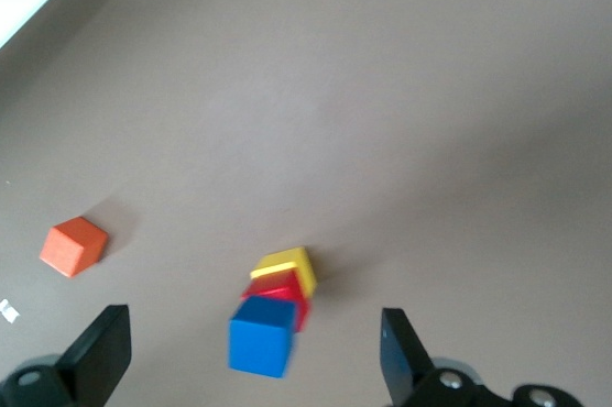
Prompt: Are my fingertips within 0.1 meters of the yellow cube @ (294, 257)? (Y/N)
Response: N

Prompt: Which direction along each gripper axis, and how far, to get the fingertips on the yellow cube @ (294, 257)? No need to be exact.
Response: 0.02 meters to the right; 0.08 meters down; 0.30 meters forward

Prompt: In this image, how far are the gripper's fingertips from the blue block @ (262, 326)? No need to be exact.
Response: 0.22 meters

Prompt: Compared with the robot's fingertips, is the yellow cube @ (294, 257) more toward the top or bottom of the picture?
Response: top

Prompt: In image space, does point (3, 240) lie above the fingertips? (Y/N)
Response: Y

